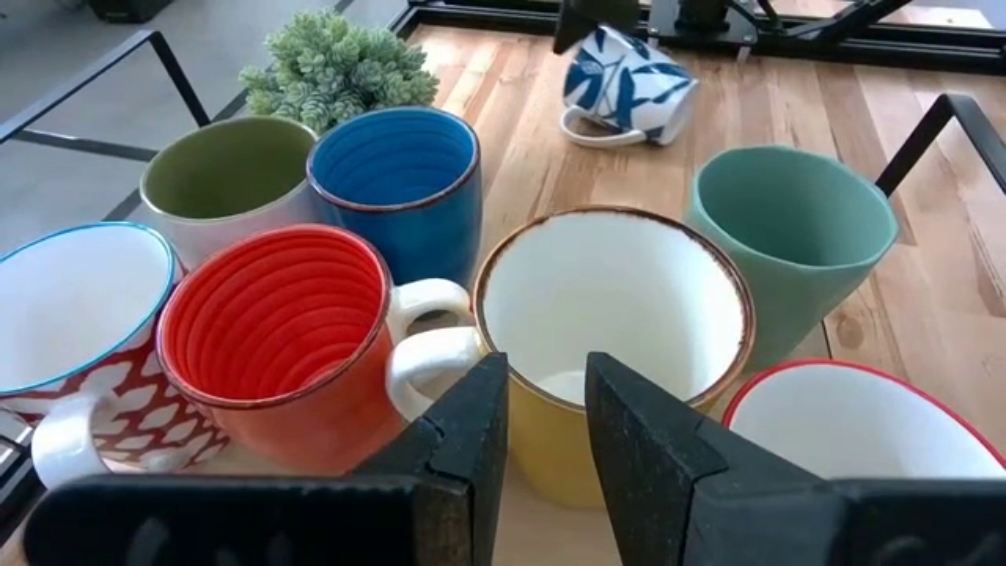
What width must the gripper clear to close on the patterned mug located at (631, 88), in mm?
approx. 120 mm
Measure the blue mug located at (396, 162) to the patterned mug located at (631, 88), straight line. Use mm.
approx. 257 mm
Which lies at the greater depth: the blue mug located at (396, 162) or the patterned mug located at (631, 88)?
the patterned mug
